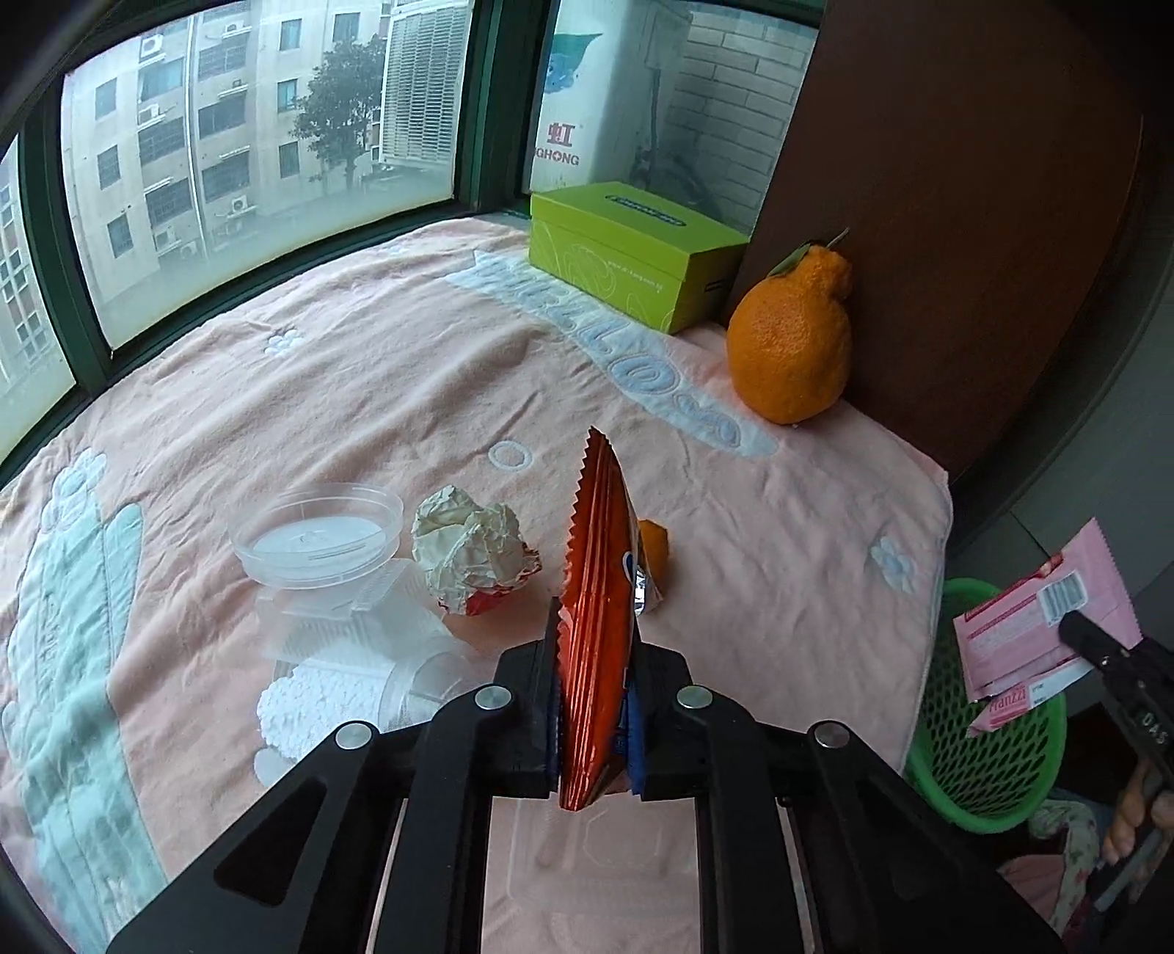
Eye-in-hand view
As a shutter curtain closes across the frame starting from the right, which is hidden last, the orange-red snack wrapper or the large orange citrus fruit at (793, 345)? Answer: the orange-red snack wrapper
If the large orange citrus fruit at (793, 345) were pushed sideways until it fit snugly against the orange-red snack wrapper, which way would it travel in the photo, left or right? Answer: left
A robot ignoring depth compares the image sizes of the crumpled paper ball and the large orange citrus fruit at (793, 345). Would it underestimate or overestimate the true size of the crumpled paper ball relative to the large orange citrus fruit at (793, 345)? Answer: overestimate
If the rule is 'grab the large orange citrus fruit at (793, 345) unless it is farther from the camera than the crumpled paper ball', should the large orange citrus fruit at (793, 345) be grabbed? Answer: no
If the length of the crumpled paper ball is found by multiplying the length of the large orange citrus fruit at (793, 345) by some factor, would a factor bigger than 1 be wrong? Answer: yes
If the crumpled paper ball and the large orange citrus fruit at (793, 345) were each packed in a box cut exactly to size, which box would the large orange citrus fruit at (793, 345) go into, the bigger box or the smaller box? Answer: the bigger box
